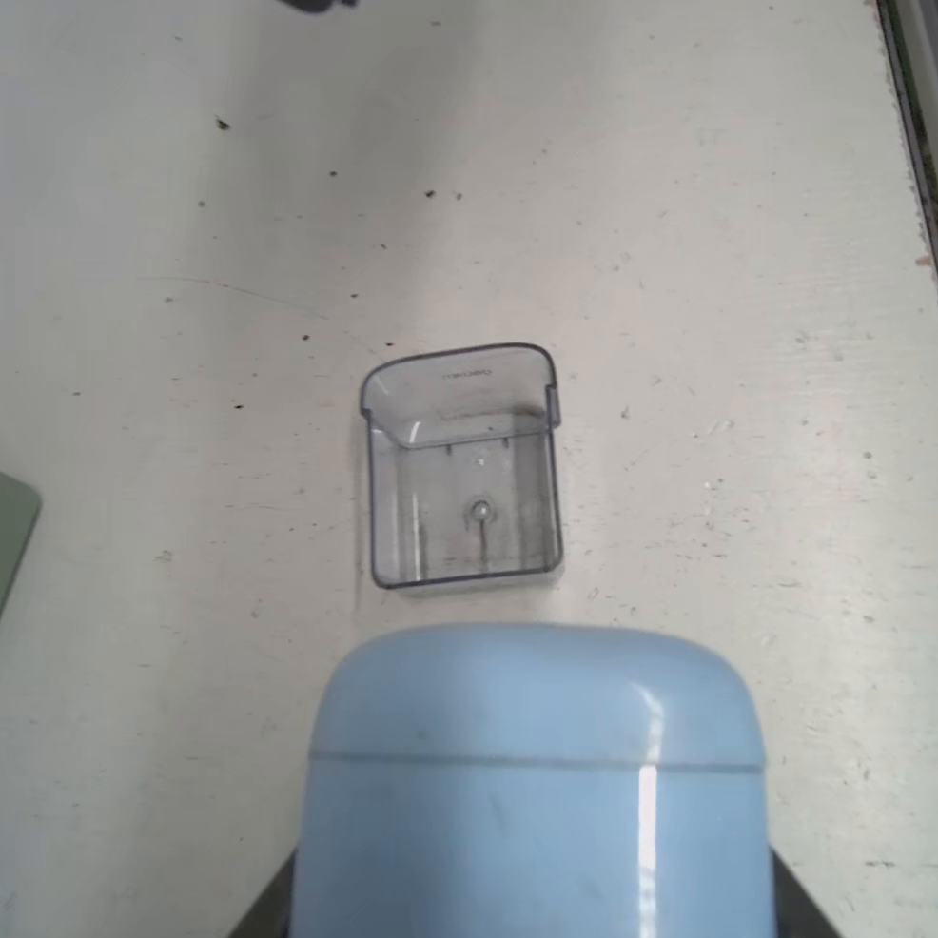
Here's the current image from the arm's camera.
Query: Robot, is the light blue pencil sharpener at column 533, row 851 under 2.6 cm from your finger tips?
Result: nope
